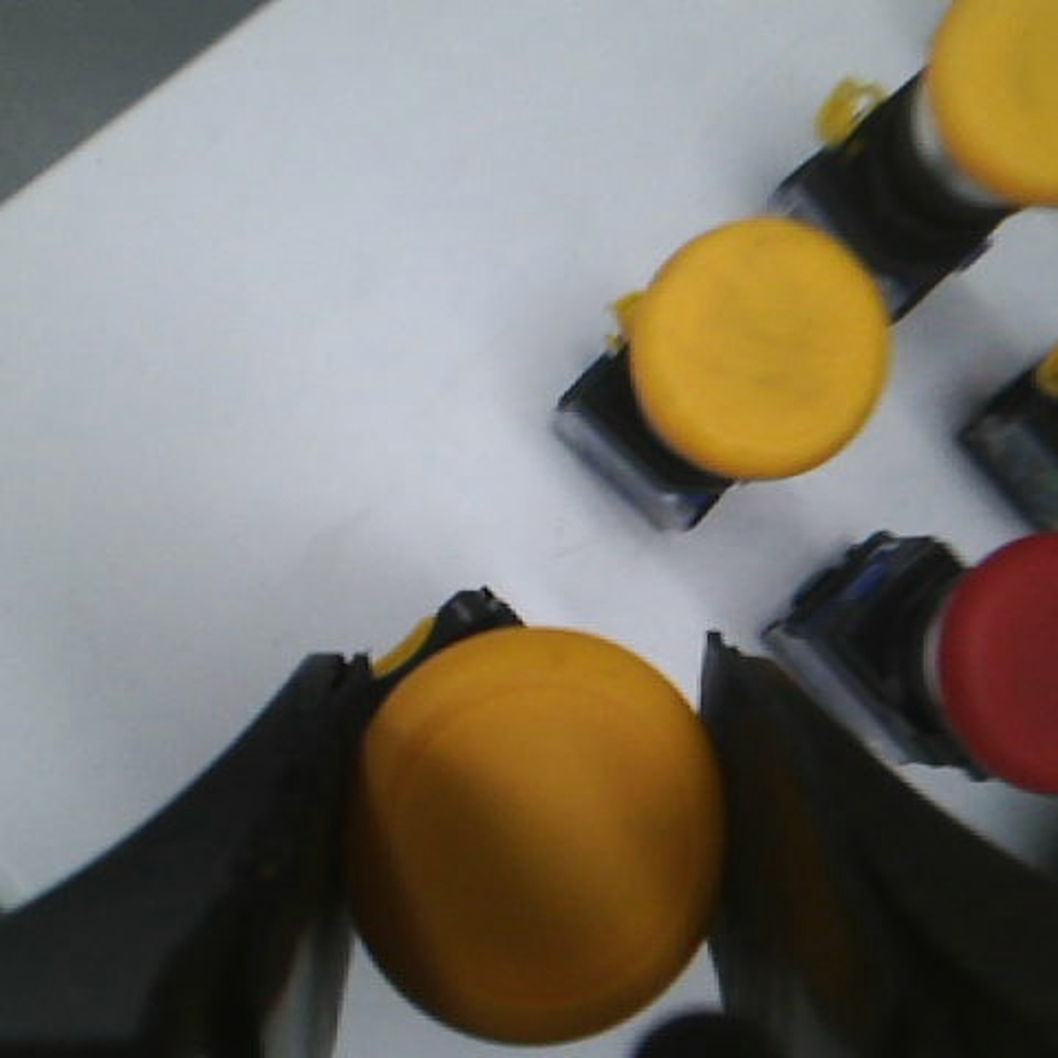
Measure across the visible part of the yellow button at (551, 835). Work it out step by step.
Real span ≈ 3.6 cm
Opposite edges: (349, 835), (721, 835)
Span in pixels = 721 - 349 = 372 px
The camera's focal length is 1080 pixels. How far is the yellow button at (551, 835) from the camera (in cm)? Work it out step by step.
Distance from the camera = focal length · real span / span in pixels = 1080 · 3.6 / 372 = 10.5 cm
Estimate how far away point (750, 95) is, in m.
0.244
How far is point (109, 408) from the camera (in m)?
0.220
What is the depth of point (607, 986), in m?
0.100
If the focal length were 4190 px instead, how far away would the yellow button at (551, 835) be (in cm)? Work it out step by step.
Distance from the camera = focal length · real span / span in pixels = 4190 · 3.6 / 372 = 40.5 cm
